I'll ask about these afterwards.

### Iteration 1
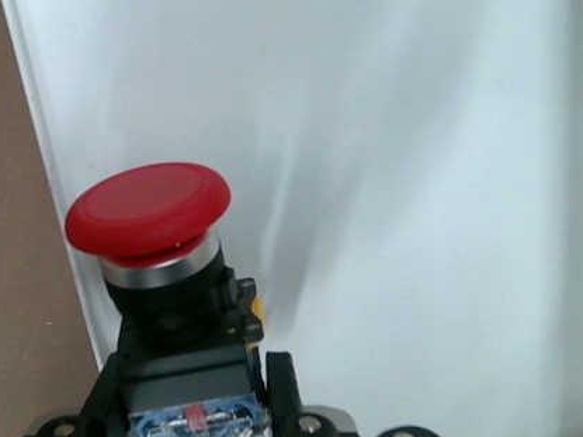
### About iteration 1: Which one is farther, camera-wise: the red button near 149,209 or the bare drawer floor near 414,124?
The bare drawer floor.


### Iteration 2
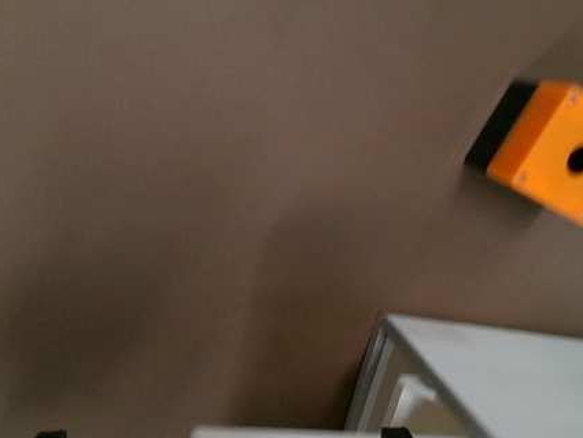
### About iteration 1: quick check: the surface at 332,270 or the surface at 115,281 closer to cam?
The surface at 115,281.

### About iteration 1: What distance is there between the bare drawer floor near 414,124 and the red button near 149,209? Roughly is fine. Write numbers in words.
Six inches.

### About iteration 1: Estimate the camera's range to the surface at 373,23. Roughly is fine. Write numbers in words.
Nine inches.

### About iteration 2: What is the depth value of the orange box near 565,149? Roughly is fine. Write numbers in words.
Fifteen inches.

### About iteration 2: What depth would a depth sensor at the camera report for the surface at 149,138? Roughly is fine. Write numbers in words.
Fourteen inches.

